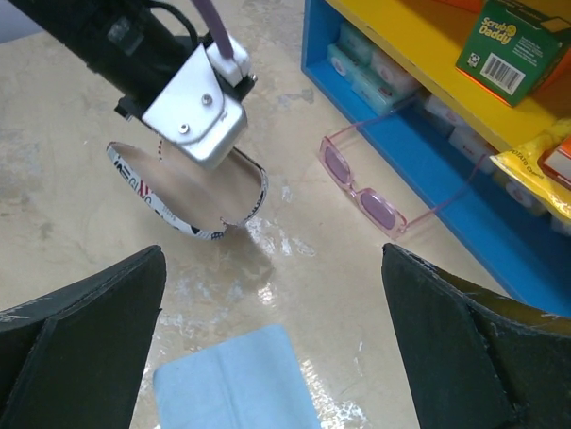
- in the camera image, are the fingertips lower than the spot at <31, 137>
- Yes.
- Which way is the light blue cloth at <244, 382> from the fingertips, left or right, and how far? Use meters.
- Close to 0.028 m left.
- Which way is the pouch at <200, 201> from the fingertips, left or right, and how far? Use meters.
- Close to 0.072 m left.
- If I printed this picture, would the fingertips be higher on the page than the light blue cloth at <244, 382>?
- Yes.
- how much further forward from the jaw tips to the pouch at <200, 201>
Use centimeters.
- Roughly 15.2 cm.
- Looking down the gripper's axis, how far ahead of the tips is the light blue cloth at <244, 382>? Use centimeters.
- I'd say 1.5 cm.
